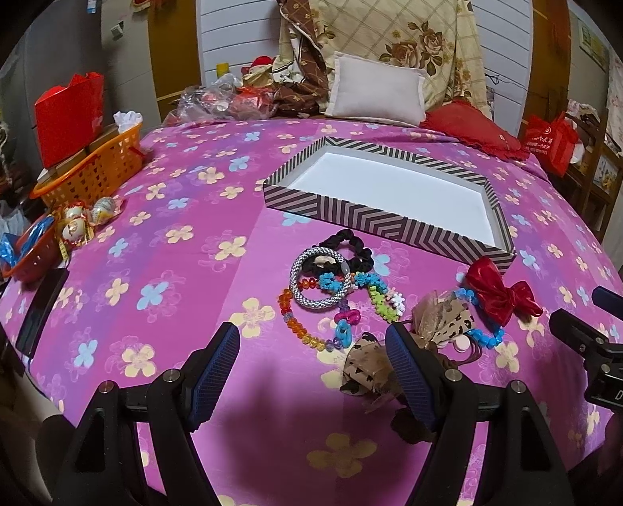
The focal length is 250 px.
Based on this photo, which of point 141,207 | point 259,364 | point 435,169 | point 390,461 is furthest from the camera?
point 435,169

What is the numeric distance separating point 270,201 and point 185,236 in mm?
121

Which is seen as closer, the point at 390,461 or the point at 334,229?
the point at 390,461

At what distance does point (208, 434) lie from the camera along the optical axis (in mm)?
130

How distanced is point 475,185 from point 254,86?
959 mm

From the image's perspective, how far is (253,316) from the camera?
20.7 centimetres

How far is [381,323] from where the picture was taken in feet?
0.66

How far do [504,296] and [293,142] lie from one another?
51.3cm

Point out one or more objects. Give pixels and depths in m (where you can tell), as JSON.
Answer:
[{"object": "shiny red bow", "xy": [498, 294], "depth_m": 0.191}, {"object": "leopard-print bow", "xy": [444, 320], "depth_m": 0.166}, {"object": "orange basket", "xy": [92, 169]}, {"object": "shallow chevron-striped box", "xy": [376, 223], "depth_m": 0.269}, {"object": "silver braided bangle", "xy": [318, 278]}, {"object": "black scrunchie", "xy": [352, 249], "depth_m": 0.266}]

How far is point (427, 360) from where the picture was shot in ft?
0.26

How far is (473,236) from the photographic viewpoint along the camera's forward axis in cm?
28.5

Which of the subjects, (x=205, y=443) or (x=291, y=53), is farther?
(x=291, y=53)

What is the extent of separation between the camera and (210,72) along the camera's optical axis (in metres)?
0.95

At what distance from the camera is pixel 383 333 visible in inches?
7.62

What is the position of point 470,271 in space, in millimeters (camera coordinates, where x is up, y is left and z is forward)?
(-17, -161, 212)

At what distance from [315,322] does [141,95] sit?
168.0cm

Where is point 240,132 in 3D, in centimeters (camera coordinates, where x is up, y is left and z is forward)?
(34.2, 20.2, 61.8)

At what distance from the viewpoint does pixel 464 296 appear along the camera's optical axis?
209 mm
